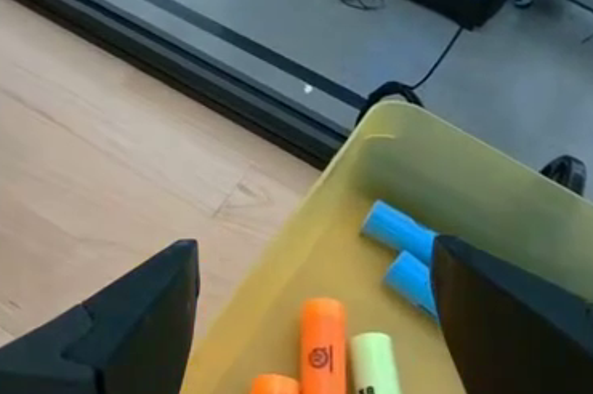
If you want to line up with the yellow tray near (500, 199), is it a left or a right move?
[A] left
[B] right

[B] right

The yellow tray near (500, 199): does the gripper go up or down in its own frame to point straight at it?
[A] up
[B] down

[B] down

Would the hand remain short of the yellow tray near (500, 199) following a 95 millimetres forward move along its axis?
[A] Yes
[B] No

[A] Yes

